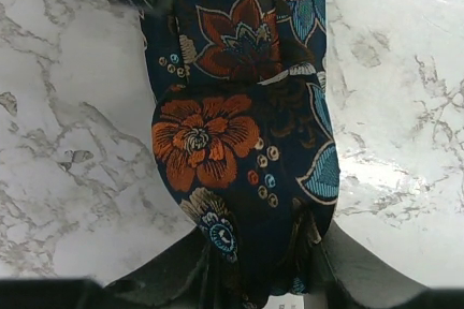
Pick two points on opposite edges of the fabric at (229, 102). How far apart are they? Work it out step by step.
Actual size: about 4.5 cm
Edges: (155, 107), (324, 97)
Size in the image = sqrt((324 - 155)^2 + (107 - 97)^2) = 169 px
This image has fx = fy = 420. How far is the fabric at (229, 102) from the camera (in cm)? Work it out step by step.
Depth = focal length * actual size / size in the image = 420 * 4.5 / 169 = 11.2 cm
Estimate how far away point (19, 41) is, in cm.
13.9
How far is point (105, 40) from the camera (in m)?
0.141
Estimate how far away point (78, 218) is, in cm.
15.7
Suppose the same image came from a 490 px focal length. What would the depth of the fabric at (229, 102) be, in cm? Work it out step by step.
Depth = focal length * actual size / size in the image = 490 * 4.5 / 169 = 13.0 cm
